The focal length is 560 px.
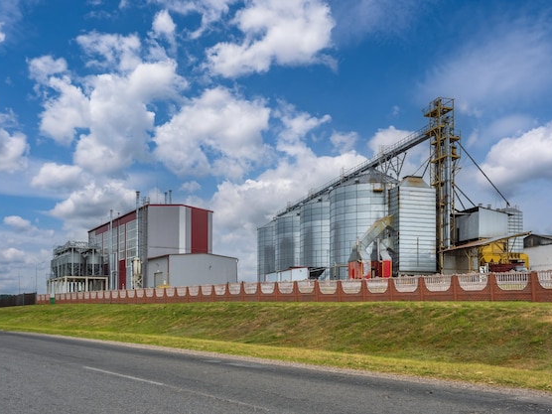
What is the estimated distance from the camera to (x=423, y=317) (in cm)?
2503

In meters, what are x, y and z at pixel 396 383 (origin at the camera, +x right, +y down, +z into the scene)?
(2.59, 3.79, 12.05)

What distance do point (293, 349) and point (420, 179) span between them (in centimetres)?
4875

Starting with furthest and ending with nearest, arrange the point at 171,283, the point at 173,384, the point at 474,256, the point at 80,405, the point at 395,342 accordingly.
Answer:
1. the point at 171,283
2. the point at 474,256
3. the point at 395,342
4. the point at 173,384
5. the point at 80,405

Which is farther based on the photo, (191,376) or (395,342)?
(395,342)

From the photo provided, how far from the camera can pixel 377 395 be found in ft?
33.9

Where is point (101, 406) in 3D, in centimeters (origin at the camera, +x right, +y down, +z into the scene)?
(-280, 321, 911)

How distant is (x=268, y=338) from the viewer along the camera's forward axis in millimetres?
30074

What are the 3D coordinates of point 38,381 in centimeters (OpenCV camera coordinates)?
(-502, 369, 1199)

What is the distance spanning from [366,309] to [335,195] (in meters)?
43.8

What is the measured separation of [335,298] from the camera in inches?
1381

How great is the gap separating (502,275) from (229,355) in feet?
46.3

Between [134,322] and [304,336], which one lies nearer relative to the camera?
[304,336]

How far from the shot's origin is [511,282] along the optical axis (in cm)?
2583

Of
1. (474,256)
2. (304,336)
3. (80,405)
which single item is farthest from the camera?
(474,256)

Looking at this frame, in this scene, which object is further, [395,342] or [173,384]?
[395,342]

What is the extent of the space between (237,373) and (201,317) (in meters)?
28.2

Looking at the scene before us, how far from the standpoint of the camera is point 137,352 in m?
19.6

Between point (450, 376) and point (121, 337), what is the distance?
2037cm

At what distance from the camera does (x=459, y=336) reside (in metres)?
21.8

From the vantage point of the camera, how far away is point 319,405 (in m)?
9.26

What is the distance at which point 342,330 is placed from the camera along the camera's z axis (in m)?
27.4

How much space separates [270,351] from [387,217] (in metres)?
47.9
